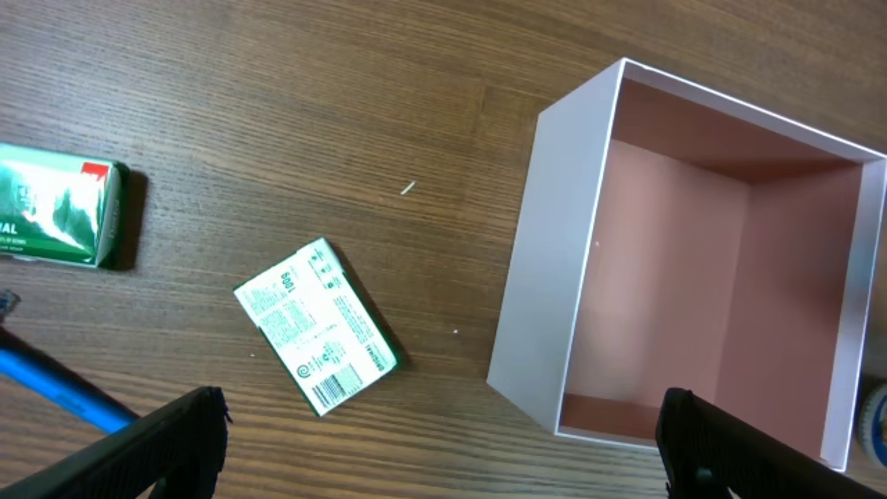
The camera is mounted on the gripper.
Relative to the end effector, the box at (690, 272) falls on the right.
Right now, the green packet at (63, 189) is 23.4 cm from the gripper tips.
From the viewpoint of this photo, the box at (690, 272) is 34.2 cm away.
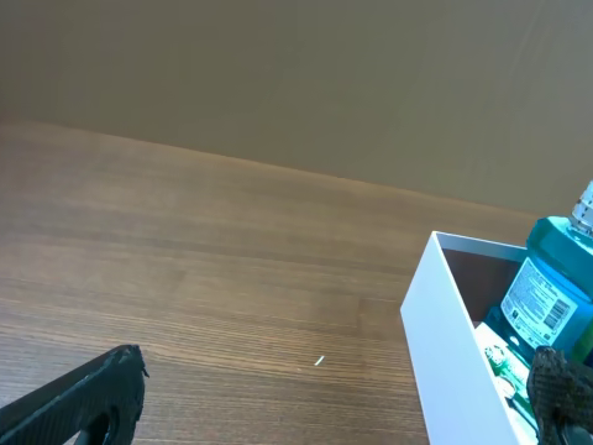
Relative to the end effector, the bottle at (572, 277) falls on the right.
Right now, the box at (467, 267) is 29.0 cm from the gripper tips.
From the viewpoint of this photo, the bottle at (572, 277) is 28.9 cm away.
